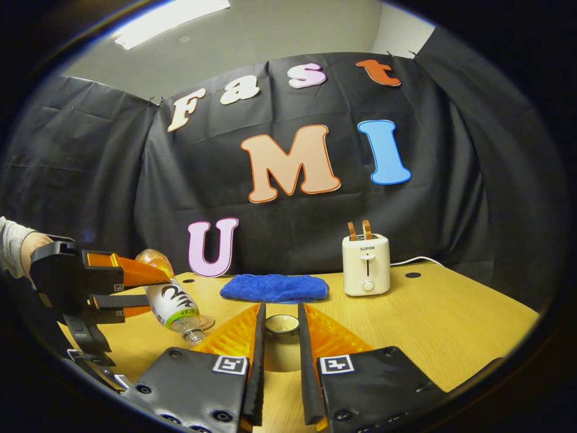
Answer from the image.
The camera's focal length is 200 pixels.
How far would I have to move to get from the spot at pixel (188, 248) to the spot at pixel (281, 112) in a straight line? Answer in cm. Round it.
Looks like 87 cm.
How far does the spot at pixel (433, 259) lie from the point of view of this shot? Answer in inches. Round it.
Somewhere near 23 in.
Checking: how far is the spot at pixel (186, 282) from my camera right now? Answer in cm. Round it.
The spot at pixel (186, 282) sits about 71 cm away.
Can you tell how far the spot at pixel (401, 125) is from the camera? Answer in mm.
It's 632 mm away.
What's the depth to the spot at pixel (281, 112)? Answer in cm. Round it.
I'd say 78 cm.
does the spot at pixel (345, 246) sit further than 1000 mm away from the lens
No
